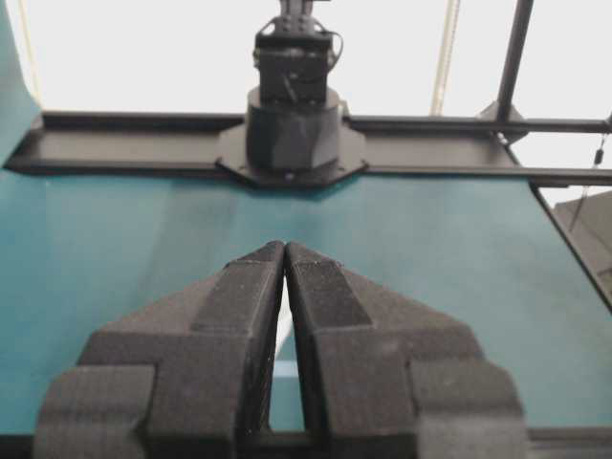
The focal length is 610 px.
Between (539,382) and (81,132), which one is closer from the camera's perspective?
(539,382)

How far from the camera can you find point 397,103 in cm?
140.7

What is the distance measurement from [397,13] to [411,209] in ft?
2.300

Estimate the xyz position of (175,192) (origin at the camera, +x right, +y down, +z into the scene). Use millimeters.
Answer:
(-159, -49, 782)

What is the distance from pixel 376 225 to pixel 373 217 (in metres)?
0.019

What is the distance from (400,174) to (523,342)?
13.90 inches

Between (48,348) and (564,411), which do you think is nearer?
(564,411)

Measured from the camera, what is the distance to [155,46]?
1.314m

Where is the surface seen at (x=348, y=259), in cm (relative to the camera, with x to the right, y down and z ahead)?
(5.4, 3.2, 65.6)

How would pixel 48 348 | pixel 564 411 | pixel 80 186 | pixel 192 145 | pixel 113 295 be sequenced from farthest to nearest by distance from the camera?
pixel 192 145, pixel 80 186, pixel 113 295, pixel 48 348, pixel 564 411

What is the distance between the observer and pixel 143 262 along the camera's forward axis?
0.643 m

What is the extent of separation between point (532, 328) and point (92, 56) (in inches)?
44.22

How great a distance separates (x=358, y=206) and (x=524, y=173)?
0.250 meters

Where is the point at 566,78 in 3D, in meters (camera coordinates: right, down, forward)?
(0.589, -0.334, 1.323)

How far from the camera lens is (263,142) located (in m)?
0.774

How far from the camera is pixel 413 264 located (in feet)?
2.125

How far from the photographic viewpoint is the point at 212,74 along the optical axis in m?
1.349

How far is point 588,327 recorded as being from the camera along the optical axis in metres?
0.565

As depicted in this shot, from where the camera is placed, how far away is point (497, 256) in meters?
0.665

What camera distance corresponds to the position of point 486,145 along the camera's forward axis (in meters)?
0.922

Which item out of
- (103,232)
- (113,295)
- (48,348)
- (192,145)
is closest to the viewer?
(48,348)

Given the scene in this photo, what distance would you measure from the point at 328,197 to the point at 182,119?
313 mm

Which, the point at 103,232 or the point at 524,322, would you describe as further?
the point at 103,232
